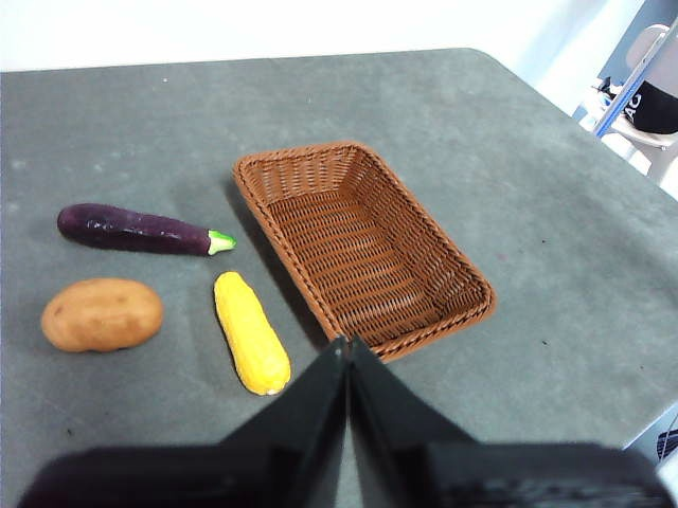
Prompt: Which word wrongly describes where the purple eggplant is relative to the bumpy yellow squash, left or right?
A: left
B: right
Response: B

Prompt: If the gripper slid straight sideways into the bumpy yellow squash, which side of the bumpy yellow squash, as the camera sees it, would take the hit, left or right?
A: left
B: right
Response: B

Prompt: Looking through the wrist camera, on which side of the gripper would you find the potato: left or right?
A: right
B: left
Response: B

Prompt: For the shortest reach from an image edge to the purple eggplant, should the arm enter from the right or left edge?
A: right
B: left
Response: B

